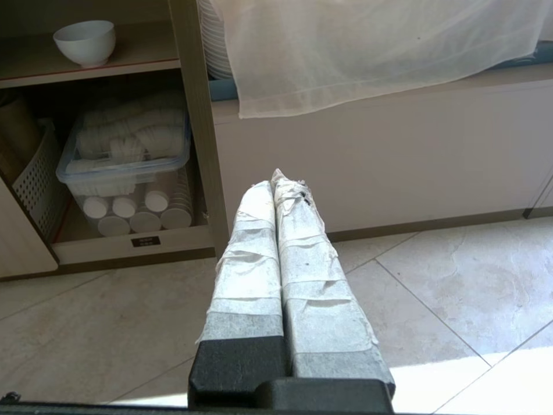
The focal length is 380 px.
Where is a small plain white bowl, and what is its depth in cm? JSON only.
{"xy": [87, 50], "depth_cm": 70.3}
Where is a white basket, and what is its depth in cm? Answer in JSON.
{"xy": [40, 191], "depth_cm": 96.2}
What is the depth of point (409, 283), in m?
0.925
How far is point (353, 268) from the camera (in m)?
0.967
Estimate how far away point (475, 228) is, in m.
1.036
